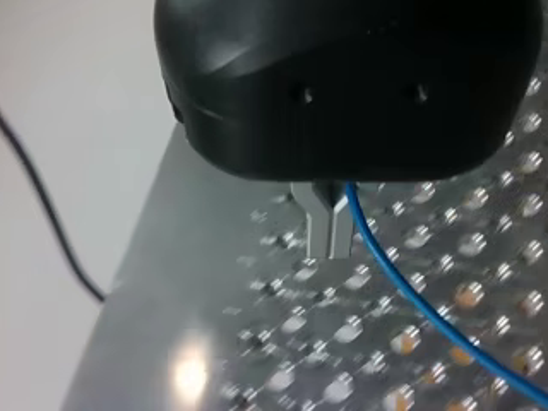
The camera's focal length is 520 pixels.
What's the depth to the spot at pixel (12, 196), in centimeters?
I'd say 24 cm.

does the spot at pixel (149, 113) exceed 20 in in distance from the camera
no

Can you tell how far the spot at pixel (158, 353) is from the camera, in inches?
The depth is 8 in.

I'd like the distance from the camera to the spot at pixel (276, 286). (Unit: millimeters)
I'd estimate 199 mm.

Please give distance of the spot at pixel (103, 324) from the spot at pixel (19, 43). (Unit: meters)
Approximately 0.17 m.

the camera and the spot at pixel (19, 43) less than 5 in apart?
no

